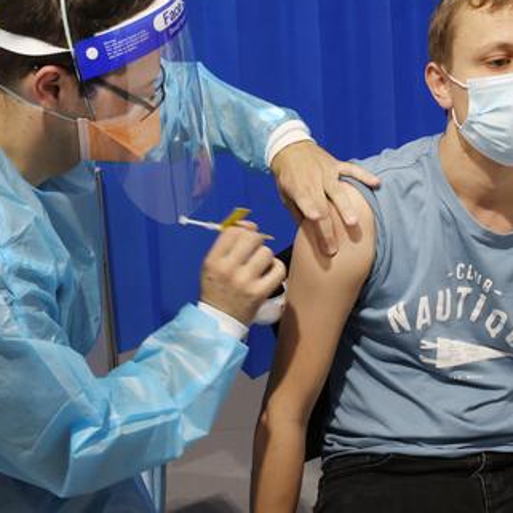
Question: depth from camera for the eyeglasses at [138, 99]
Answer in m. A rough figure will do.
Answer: 1.47 m

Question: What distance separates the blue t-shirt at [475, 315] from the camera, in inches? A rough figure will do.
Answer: 64 in

